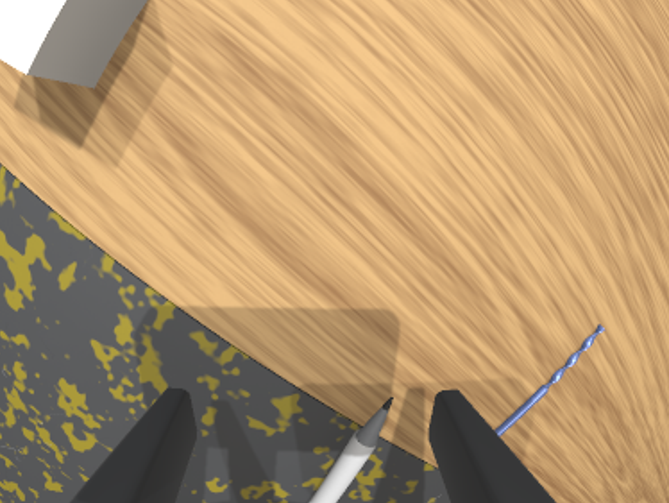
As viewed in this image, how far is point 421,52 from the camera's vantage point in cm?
8.9

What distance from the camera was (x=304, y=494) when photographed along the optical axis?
0.122m

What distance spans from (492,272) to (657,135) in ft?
0.261

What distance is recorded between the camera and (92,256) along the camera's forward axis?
9.6 centimetres

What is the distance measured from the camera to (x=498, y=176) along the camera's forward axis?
98 mm

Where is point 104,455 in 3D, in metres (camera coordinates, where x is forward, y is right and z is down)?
(0.114, -0.086, 0.074)

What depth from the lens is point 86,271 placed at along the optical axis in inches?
3.81

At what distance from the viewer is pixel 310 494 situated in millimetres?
122

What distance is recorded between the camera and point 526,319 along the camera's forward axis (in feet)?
0.361

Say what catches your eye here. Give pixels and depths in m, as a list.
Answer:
- cube [54,8]: 0.054 m
- pen [326,494]: 0.113 m

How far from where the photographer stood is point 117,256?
0.320 ft

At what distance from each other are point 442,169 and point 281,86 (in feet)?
0.149

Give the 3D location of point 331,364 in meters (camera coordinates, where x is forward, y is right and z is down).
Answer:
(0.110, -0.001, 0.032)
